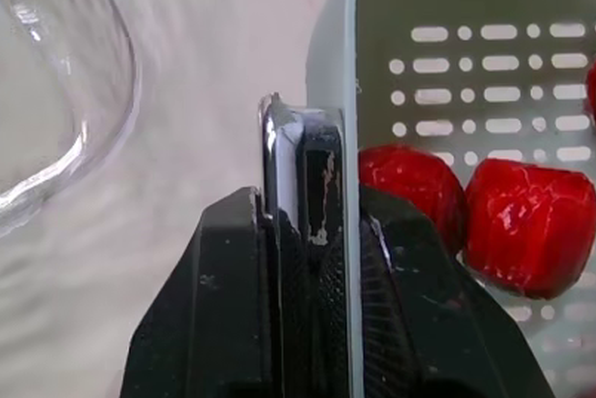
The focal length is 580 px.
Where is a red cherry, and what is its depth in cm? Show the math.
Pixel: (532, 214)
Edge pixels: (518, 294), (539, 166)
Size in the image = sqrt((539 - 518)**2 + (294 - 166)**2) = 130 px
True size ~ 2.7 cm
Depth = focal length * true size / size in the image = 580 * 2.7 / 130 = 12.0 cm
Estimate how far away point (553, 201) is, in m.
0.115
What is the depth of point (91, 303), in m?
0.236
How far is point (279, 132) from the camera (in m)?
0.077
